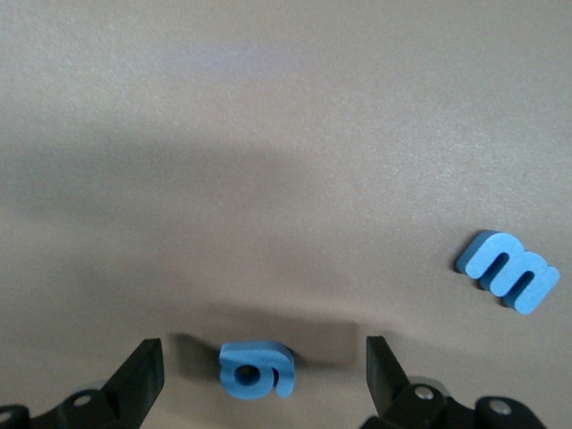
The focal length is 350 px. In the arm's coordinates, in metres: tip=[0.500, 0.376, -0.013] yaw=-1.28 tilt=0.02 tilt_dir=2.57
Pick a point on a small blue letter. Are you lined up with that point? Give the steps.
Small blue letter: at (257, 369)
Spot straight below the gripper: (265, 341)
Gap right in the image ≈ -0.002 m
Gap up in the image ≈ -0.008 m
Image right, in the arm's axes = (cos(yaw), sin(yaw)) = (cos(-1.28), sin(-1.28)) = (0.287, -0.958)
Image up, in the arm's axes = (-sin(yaw), cos(yaw)) = (0.958, 0.287)
Move = gap right × image right + gap up × image up = -0.002 × (0.287, -0.958) + (-0.008) × (0.958, 0.287) = (-0.008, 0.000) m
Target = tip + move = (0.500, 0.376) + (-0.008, 0.000) = (0.492, 0.376) m
Distance to move = √((-0.008)² + 0.000²) = 0.008 m
Lined up (within 0.02 m)? 0.008 < 0.02, so yes
